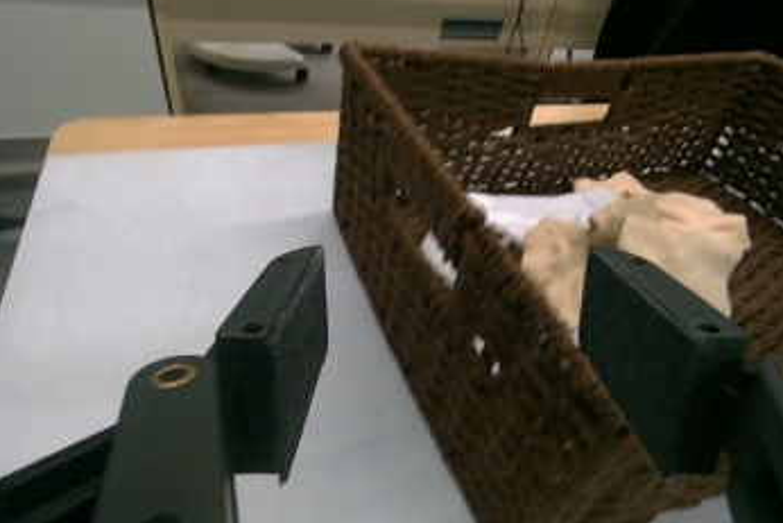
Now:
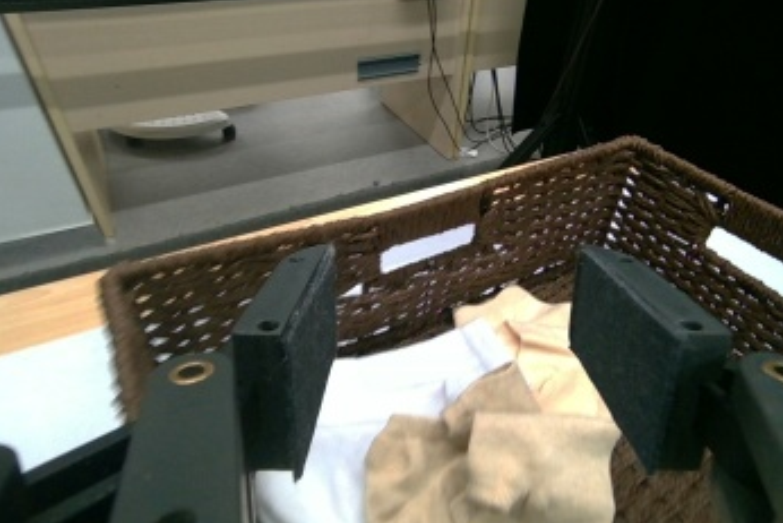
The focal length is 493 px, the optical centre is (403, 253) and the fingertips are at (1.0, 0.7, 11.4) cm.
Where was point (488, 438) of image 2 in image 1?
[637, 231]
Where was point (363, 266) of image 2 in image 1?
[521, 107]
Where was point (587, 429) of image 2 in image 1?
[714, 247]
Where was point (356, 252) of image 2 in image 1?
[519, 92]
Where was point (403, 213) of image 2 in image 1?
[564, 68]
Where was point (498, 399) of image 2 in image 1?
[640, 214]
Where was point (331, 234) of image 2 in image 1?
[507, 66]
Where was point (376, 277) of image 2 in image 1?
[525, 125]
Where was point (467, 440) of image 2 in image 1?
[618, 231]
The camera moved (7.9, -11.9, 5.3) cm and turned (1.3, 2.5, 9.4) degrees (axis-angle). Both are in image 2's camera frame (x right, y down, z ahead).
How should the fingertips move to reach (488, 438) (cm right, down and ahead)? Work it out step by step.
In image 1: (637, 231)
Lens distortion: small
With the camera's turn undone = (637, 231) rotated by (-1.3, -2.5, -9.4) degrees = (605, 207)
Shift in y = 207 - 438 = -231 px
Pixels from centre = 207 - 253 = -46 px
Depth = (focal length × move down - pixels from centre × move ahead) / shift = (493 × (-11.9) - (-46) × 5.3) / (-231) = (-5866.7 - (-243.8)) / (-231) = -5622.9 / (-231) = 24.3 cm
Right of the camera = (x - centre x) × depth / focal length = (488 - 403) × 24.3 / 493 = 4.2 cm
Down from the camera = (y - centre y) × depth / focal length = (438 - 253) × 24.3 / 493 = 9.1 cm
Offset = (right, down, depth) - fingertips = (4.2, 9.1, 24.3) - (1.0, 0.7, 11.4) = (3.2, 8.4, 12.9) cm
Is that point where the fingertips would close? no
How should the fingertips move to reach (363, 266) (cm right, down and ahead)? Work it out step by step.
In image 1: (521, 107)
Lens distortion: small
With the camera's turn undone = (521, 107) rotated by (-1.3, -2.5, -9.4) degrees = (474, 105)
Shift in y = 105 - 266 = -161 px
Pixels from centre = 105 - 253 = -148 px
Depth = (focal length × move down - pixels from centre × move ahead) / shift = (493 × (-11.9) - (-148) × 5.3) / (-161) = (-5866.7 - (-784.4)) / (-161) = -5082.3 / (-161) = 31.6 cm
Right of the camera = (x - centre x) × depth / focal length = (363 - 403) × 31.6 / 493 = -2.6 cm
Down from the camera = (y - centre y) × depth / focal length = (266 - 253) × 31.6 / 493 = 0.8 cm
Offset = (right, down, depth) - fingertips = (-2.6, 0.8, 31.6) - (1.0, 0.7, 11.4) = (-3.6, 0.1, 20.2) cm
Is that point where the fingertips would close? no
